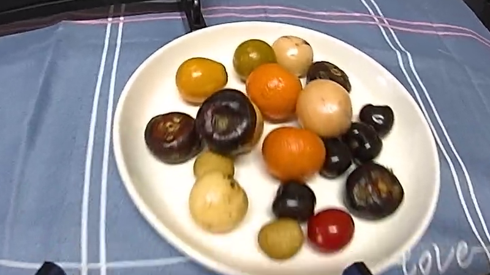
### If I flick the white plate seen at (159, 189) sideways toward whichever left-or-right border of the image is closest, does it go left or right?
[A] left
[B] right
A

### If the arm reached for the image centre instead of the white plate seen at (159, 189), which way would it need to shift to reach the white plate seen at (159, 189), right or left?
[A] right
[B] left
B

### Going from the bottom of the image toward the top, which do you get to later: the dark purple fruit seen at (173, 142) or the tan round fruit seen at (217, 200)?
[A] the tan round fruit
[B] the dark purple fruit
B

